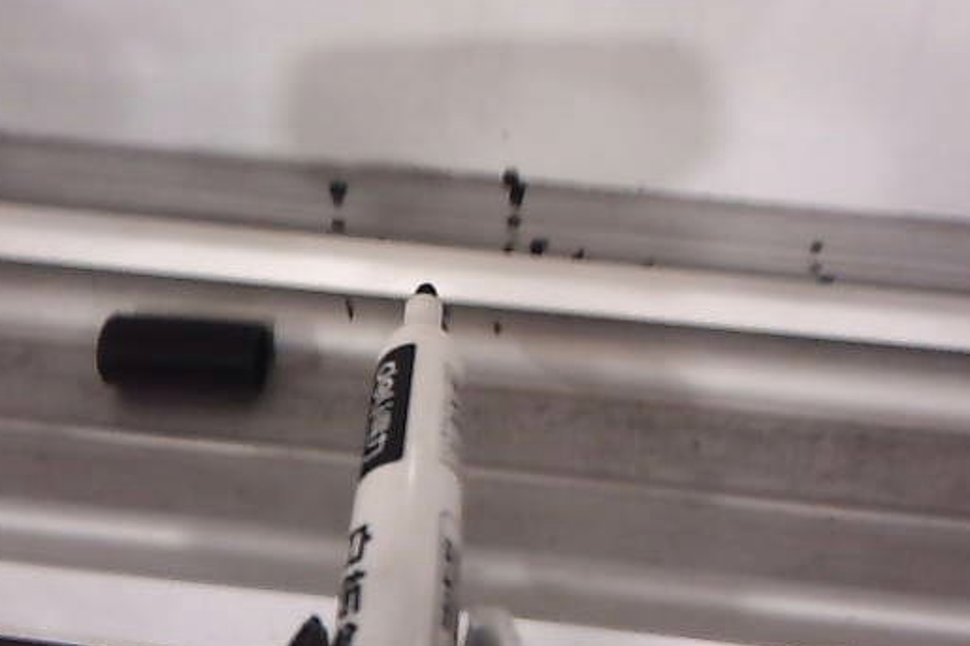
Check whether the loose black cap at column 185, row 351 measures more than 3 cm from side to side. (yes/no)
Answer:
no
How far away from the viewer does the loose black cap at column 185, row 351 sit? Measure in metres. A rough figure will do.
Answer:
It's 0.18 m away.
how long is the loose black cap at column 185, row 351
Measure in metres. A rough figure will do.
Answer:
Probably 0.04 m.
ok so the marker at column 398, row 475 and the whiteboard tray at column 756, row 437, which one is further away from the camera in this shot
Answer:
The whiteboard tray is farther.
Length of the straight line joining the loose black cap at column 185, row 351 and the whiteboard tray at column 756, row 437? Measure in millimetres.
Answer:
Around 118 mm, point to point.
